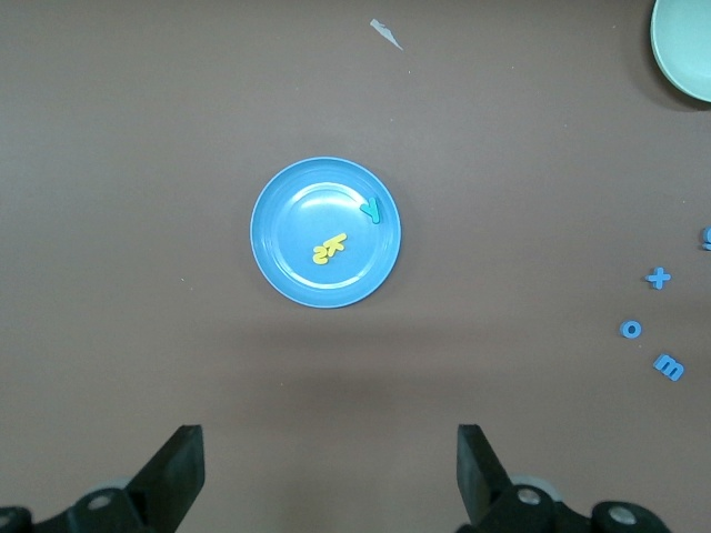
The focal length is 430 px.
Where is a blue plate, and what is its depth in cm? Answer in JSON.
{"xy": [296, 212], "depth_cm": 58.1}
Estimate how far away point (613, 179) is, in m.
0.574
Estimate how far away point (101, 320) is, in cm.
60.8
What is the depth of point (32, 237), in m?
0.597
